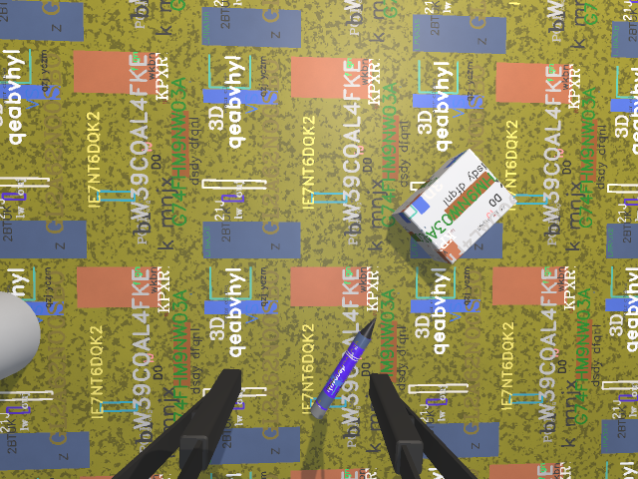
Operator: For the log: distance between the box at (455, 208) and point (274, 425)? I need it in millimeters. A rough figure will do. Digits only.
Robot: 233
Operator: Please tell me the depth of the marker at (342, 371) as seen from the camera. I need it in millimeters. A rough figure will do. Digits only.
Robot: 216
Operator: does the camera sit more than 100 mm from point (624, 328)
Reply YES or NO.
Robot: YES.
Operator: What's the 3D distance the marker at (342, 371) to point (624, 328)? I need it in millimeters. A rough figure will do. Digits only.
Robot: 258
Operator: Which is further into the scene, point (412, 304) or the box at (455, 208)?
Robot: point (412, 304)
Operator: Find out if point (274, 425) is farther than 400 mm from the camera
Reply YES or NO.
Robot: NO.
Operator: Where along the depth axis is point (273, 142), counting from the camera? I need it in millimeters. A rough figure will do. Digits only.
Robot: 222
